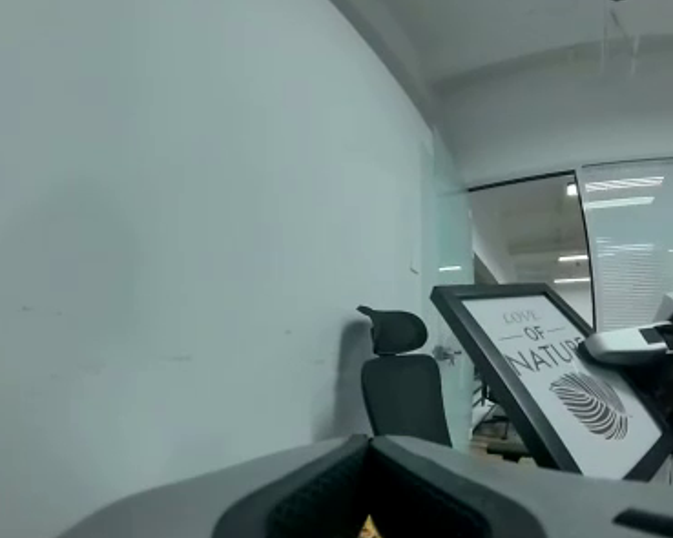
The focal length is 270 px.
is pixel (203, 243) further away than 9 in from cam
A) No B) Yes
B
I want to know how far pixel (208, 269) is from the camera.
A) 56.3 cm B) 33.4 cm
A
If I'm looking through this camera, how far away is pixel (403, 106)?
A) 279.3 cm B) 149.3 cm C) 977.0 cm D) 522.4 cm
B
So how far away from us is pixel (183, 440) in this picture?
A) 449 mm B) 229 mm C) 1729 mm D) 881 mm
A
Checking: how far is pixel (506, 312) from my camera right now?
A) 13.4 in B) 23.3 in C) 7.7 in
C
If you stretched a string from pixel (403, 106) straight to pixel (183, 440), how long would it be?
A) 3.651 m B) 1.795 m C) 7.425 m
B
